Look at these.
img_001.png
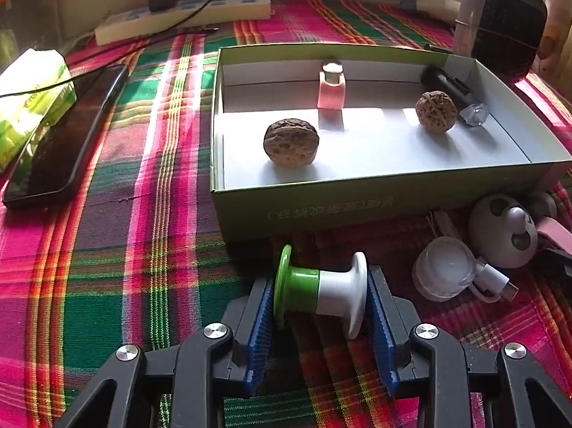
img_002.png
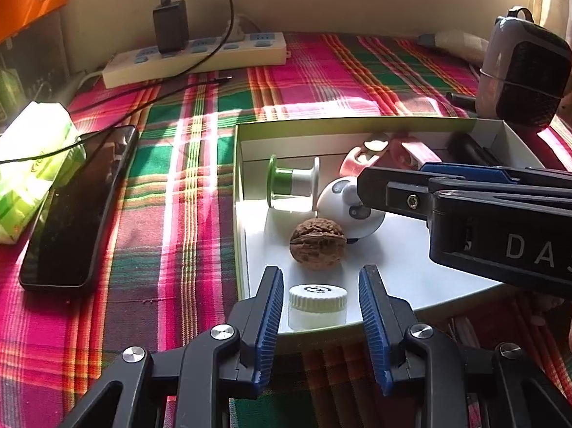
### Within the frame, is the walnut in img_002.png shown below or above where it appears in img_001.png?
Below

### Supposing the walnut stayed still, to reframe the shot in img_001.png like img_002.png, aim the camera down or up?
Up

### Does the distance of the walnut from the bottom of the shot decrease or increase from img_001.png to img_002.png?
Decrease

